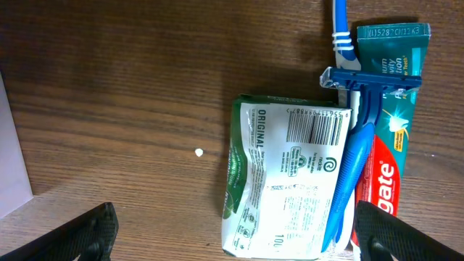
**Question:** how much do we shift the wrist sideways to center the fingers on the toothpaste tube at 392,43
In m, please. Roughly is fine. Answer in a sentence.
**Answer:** The left-right offset of the toothpaste tube at 392,43 with respect to the end effector is 0.08 m to the right.

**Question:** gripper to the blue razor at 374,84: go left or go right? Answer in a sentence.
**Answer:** Horizontally, the blue razor at 374,84 is offset from the gripper to the right.

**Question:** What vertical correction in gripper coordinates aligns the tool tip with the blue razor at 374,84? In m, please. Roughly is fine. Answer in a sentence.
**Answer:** The TCP, moving up or down in the end effector's frame to center on the blue razor at 374,84, needs to go 0.05 m up.

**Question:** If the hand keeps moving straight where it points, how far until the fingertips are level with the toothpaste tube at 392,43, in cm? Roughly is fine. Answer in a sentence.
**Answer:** The approach-axis offset between the TCP and the toothpaste tube at 392,43 is 5 cm.

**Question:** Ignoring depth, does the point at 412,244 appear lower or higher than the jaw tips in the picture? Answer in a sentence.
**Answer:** In the picture, the point at 412,244 appears lower than the jaw tips.

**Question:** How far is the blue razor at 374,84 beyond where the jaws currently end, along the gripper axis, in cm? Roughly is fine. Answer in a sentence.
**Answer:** Along the gripper's pointing direction, the blue razor at 374,84 lies ahead of the fingertips by 4 cm.

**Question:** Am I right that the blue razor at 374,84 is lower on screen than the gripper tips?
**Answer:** No.

